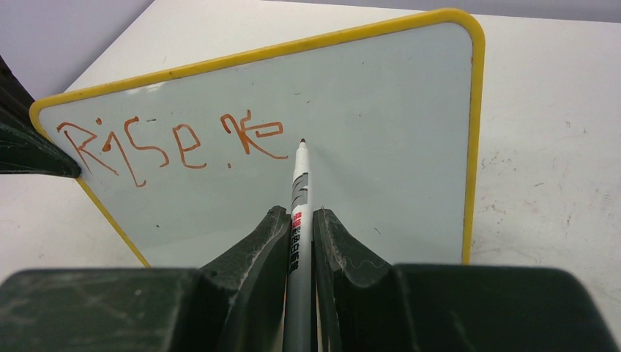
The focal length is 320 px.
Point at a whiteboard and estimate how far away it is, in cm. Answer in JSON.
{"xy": [179, 136], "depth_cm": 22.1}
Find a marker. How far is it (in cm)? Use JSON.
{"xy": [300, 328], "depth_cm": 9.1}
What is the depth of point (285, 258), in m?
0.108
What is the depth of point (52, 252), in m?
0.430
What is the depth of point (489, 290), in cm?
3.1
